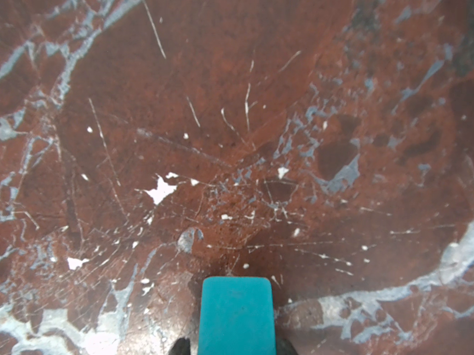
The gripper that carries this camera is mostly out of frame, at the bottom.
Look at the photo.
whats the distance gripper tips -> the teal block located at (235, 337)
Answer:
0.3 in
